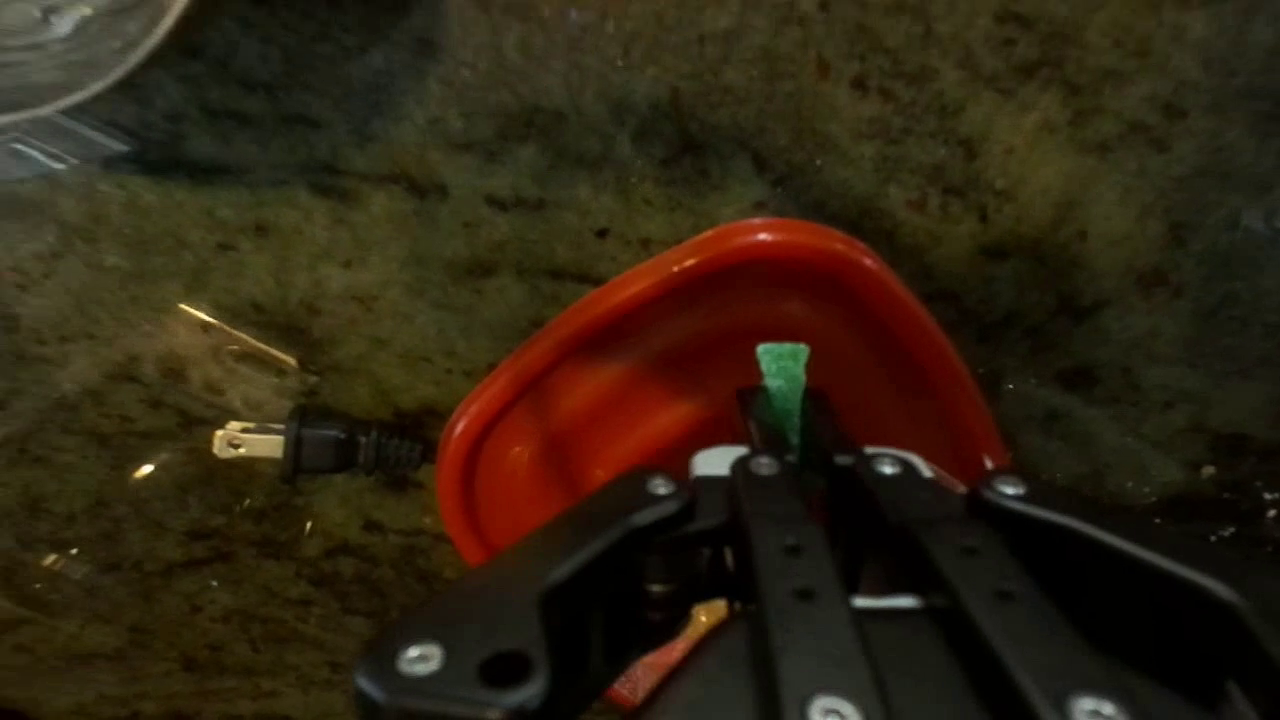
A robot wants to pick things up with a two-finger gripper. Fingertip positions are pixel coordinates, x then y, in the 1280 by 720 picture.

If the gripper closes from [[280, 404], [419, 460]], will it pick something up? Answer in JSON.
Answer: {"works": false, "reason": "too_narrow"}

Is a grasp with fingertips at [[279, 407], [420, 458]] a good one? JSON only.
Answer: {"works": false, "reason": "too_narrow"}

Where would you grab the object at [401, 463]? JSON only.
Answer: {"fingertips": [[318, 477], [356, 373]]}

